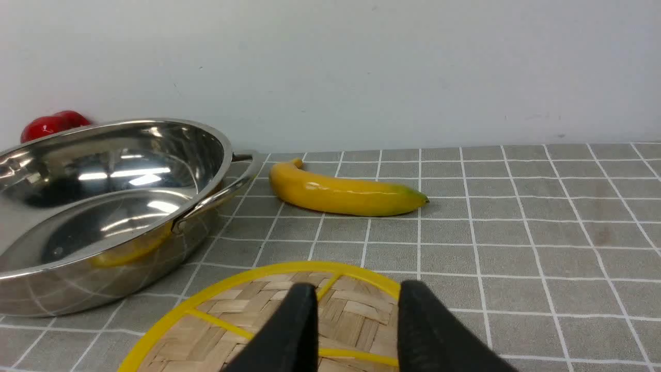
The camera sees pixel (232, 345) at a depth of 31 cm.
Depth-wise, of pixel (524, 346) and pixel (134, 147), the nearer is pixel (524, 346).
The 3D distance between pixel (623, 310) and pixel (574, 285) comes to 4 cm.
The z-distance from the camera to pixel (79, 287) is 35 cm.
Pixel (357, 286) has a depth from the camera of 36 cm.
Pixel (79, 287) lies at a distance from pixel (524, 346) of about 32 cm.
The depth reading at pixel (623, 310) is 34 cm.
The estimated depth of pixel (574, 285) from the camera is 36 cm.
